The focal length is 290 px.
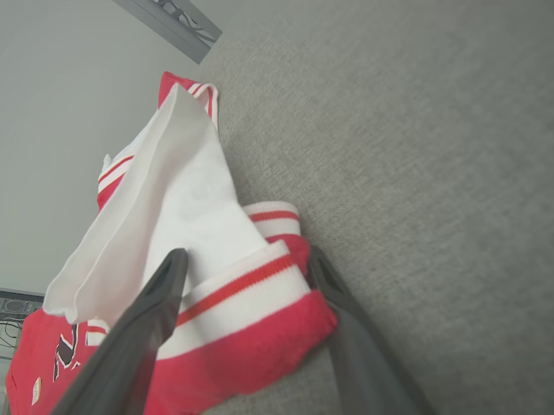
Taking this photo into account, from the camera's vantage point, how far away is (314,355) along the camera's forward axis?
0.270 ft

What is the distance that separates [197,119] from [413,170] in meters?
0.087

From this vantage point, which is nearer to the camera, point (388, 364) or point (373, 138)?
point (388, 364)

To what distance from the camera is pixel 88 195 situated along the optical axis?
2.071 feet

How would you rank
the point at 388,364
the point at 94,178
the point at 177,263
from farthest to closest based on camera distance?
1. the point at 94,178
2. the point at 177,263
3. the point at 388,364

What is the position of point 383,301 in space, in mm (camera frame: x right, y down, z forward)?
(27, 24, 75)

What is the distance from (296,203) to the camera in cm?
10.5

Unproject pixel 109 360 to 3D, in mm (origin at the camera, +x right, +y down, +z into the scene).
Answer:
(-37, 34, 58)

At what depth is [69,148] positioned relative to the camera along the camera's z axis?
0.530 meters

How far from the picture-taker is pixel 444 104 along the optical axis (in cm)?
8.2

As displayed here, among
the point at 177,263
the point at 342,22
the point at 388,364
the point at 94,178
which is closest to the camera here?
the point at 388,364

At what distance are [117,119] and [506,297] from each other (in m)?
0.612

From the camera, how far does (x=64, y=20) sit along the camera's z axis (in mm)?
382

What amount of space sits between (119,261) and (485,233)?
129 millimetres

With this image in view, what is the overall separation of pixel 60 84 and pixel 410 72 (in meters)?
0.571

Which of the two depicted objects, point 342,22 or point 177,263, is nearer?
point 177,263

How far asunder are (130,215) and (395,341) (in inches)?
4.15

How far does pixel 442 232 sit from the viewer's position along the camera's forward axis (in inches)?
2.85

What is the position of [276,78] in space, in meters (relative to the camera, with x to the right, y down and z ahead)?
(-0.001, -0.065, 0.143)

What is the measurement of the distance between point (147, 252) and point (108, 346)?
6.6 centimetres

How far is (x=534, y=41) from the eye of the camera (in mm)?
73

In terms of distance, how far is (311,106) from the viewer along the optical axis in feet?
0.385

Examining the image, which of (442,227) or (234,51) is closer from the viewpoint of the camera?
(442,227)
